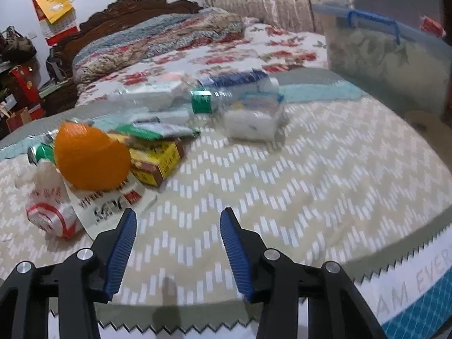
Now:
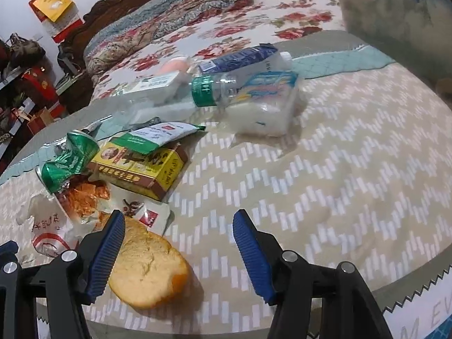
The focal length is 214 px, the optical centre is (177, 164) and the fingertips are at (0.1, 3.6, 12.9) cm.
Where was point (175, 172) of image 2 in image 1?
[173, 163]
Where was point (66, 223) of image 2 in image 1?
[67, 200]
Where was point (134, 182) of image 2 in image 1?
[136, 166]
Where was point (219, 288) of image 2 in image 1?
[220, 257]
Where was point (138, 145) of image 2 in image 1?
[143, 134]
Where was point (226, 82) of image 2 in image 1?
[223, 94]
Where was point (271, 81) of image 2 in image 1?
[262, 97]
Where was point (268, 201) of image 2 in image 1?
[259, 188]
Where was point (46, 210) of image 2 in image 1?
[50, 180]
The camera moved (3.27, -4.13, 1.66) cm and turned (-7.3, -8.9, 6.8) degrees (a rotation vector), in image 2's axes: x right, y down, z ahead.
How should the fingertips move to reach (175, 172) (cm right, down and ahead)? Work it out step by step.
In image 1: (173, 163)
Lens distortion: small
Corrected for the turn = (173, 163) rotated by (7.3, 8.9, -6.8) degrees = (205, 134)
Disparity in y = 134 - 172 = -38 px
Pixels from centre = 134 - 164 = -30 px
Depth = (focal length × move down - pixels from centre × move ahead) / disparity = (214 × (-4.13) - (-30) × 1.66) / (-38) = (-883.82 - (-49.8)) / (-38) = -834.02 / (-38) = 21.9 cm
Right of the camera = (x - centre x) × depth / focal length = (175 - 177) × 21.9 / 214 = -0.2 cm
Down from the camera = (y - centre y) × depth / focal length = (172 - 164) × 21.9 / 214 = 0.8 cm
From the fingertips = (right, down, depth) - fingertips = (-0.2, 0.8, 21.9) - (0.1, 3.6, 12.9) = (-0.3, -2.8, 9.0) cm
Between the fingers? no
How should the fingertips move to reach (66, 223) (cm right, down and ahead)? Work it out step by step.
In image 1: (67, 200)
Lens distortion: too large to triangulate
Depth by eye ≈ 18.6 cm
Right of the camera ≈ -11.0 cm
Down from the camera ≈ 5.9 cm
From the fingertips = (right, down, depth) - fingertips = (-11.0, 5.9, 18.6) - (0.1, 3.6, 12.9) = (-11.1, 2.3, 5.7) cm
Between the fingers? no
